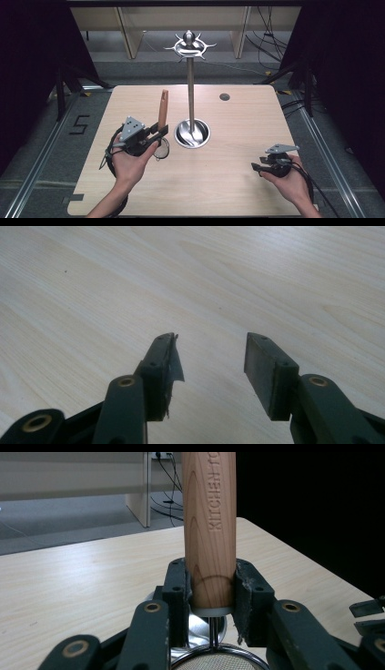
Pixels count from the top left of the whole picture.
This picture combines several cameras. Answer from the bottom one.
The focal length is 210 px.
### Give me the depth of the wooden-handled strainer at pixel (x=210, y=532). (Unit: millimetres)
92 mm.

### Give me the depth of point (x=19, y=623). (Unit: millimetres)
292 mm.

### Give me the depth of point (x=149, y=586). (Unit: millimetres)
393 mm.

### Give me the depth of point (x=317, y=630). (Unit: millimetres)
61 mm.

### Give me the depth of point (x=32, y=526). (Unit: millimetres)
1662 mm.

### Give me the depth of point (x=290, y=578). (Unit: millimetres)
489 mm.

